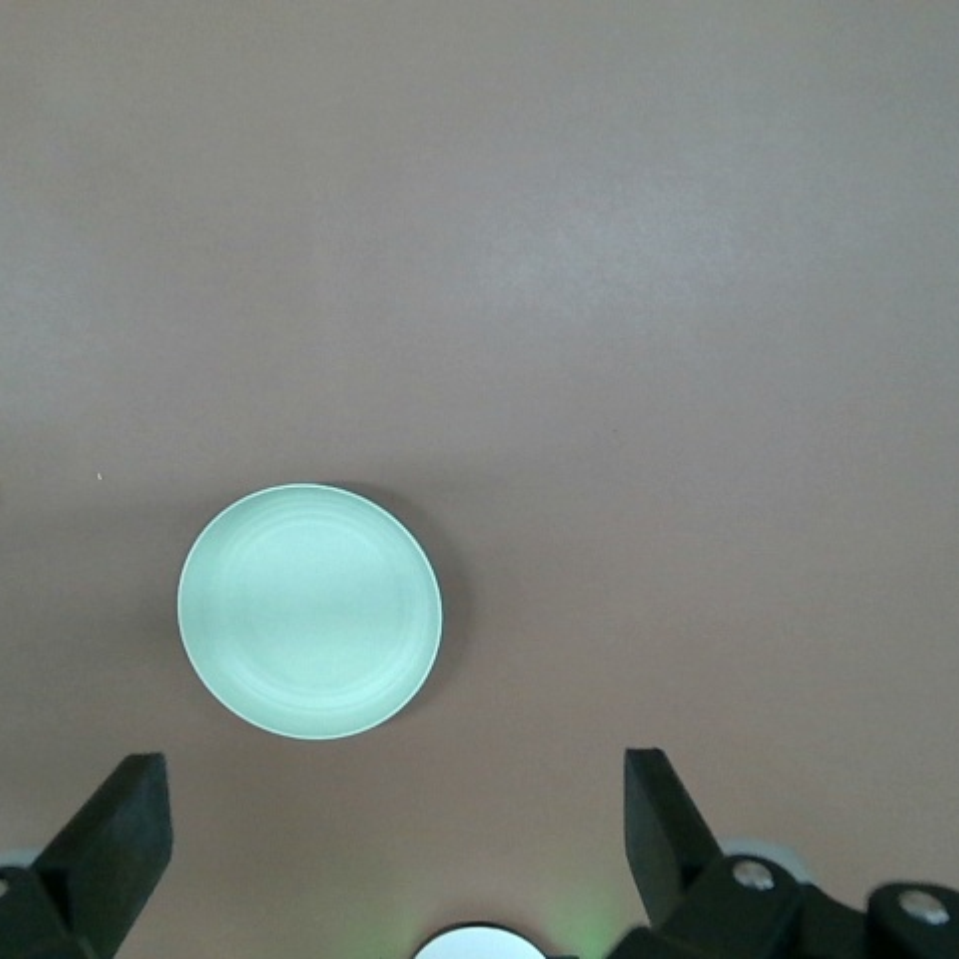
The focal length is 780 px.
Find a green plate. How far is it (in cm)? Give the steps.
Location: (308, 594)
Edge pixels: (178, 611), (440, 611)
Apparent size = 440 - 178 = 262 px
Real size ≈ 22.3 cm
Distance from the camera = focal length · real size / apparent size = 780 · 22.3 / 262 = 66.4 cm
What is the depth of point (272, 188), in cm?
61.7
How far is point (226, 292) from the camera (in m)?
0.632
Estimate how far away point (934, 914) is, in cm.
9.3
